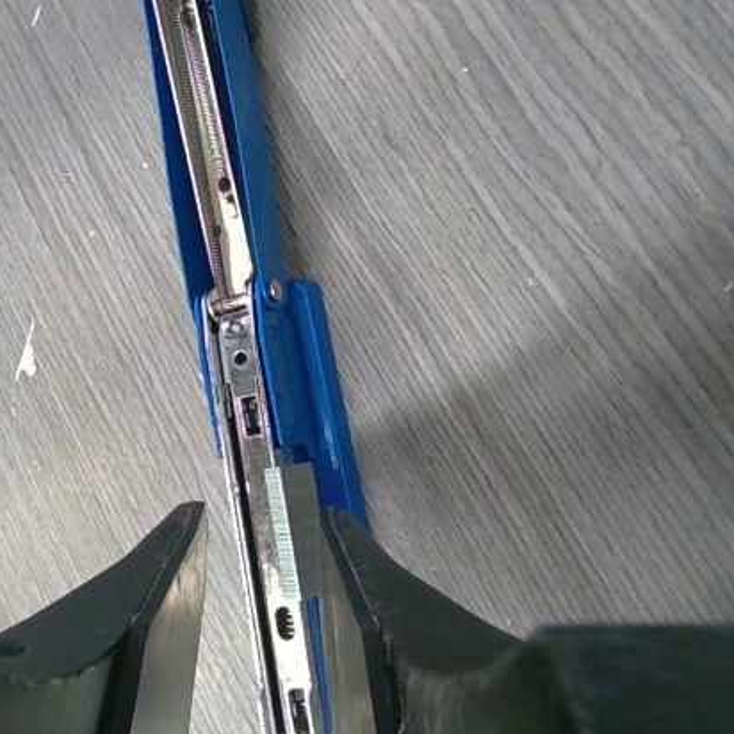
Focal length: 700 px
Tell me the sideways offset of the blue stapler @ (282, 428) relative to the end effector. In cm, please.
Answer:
For the blue stapler @ (282, 428): 0.5 cm to the right.
